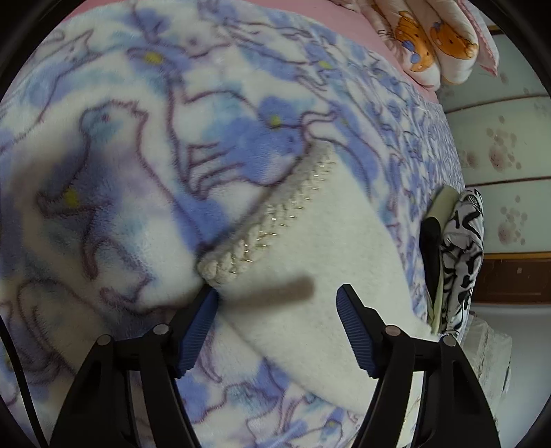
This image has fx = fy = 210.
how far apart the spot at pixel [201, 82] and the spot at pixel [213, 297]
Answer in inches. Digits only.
5.5
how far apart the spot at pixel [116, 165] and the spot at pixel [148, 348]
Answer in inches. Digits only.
3.6
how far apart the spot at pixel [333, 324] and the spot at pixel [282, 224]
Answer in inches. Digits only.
3.4
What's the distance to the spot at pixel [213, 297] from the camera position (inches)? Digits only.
4.4
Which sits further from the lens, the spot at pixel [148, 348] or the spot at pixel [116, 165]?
spot at pixel [116, 165]
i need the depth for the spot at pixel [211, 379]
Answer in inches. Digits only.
4.3
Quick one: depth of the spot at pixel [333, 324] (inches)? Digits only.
5.8
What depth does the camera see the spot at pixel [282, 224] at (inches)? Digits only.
5.2
